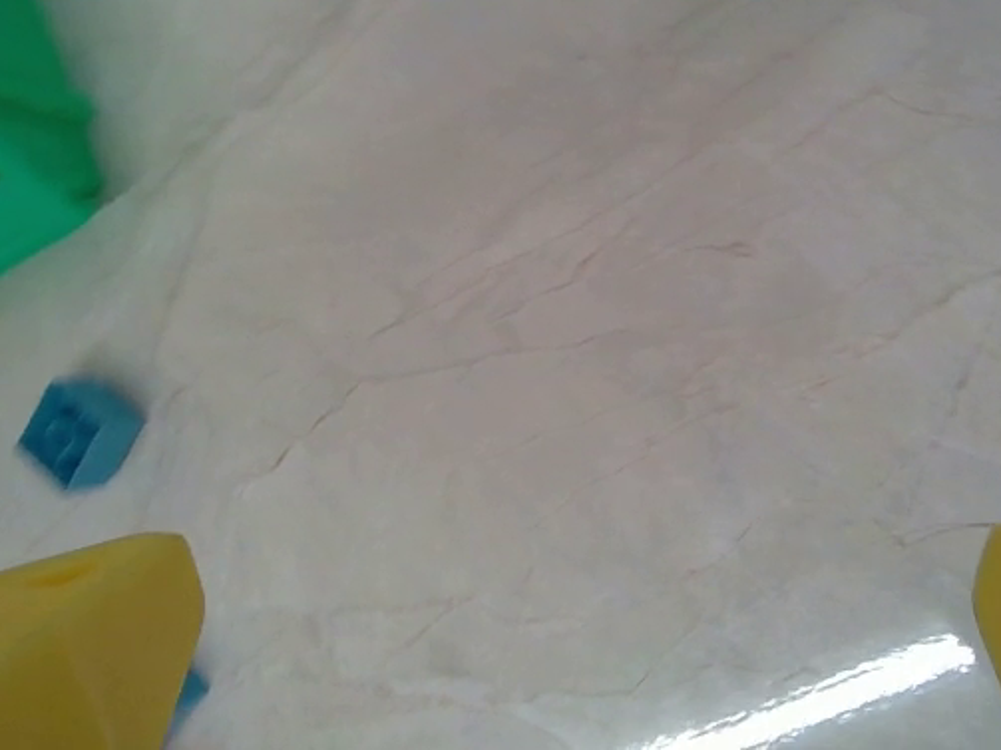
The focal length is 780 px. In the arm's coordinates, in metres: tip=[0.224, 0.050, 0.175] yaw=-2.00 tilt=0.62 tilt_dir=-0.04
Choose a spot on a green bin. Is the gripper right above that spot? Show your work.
Green bin: pixel (4, 134)
Where the gripper would land: (716, 436)
Error right in the picture ≈ -0.241 m
Error up in the picture ≈ 0.106 m
Picture right, in the arm's axes = (cos(yaw), sin(yaw)) = (cos(-2.00), sin(-2.00)) = (-0.416, -0.909)
Picture up, in the arm's axes = (-sin(yaw), cos(yaw)) = (0.909, -0.416)
Move = error right × picture right + error up × picture up = -0.241 × (-0.416, -0.909) + 0.106 × (0.909, -0.416) = (0.197, 0.175) m
Target = tip + move = (0.224, 0.050) + (0.197, 0.175) = (0.421, 0.225) m
Length of the move = √(0.197² + 0.175²) = 0.264 m
Lined up (within 0.02 m)? 0.264 ≥ 0.02, so no
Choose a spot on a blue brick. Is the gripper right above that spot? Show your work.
Blue brick: pixel (82, 432)
Where the gripper would land: (716, 436)
Error right in the picture ≈ -0.238 m
Error up in the picture ≈ -0.001 m
Picture right, in the arm's axes = (cos(yaw), sin(yaw)) = (cos(-2.00), sin(-2.00)) = (-0.416, -0.909)
Picture up, in the arm's axes = (-sin(yaw), cos(yaw)) = (0.909, -0.416)
Move = error right × picture right + error up × picture up = -0.238 × (-0.416, -0.909) + (-0.001) × (0.909, -0.416) = (0.098, 0.217) m
Target = tip + move = (0.224, 0.050) + (0.098, 0.217) = (0.322, 0.267) m
Length of the move = √(0.098² + 0.217²) = 0.238 m
Lined up (within 0.02 m)? 0.238 ≥ 0.02, so no
